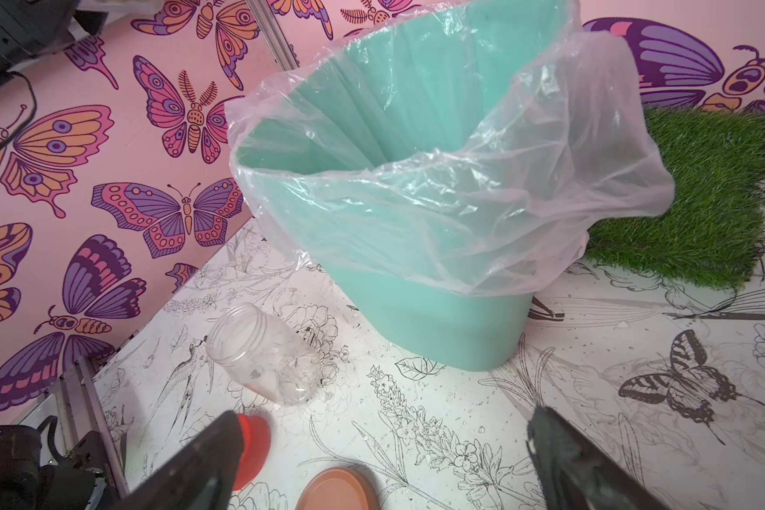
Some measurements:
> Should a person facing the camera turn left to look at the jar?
No
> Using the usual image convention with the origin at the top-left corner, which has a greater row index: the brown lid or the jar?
The brown lid
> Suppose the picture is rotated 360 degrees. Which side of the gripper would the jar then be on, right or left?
Left
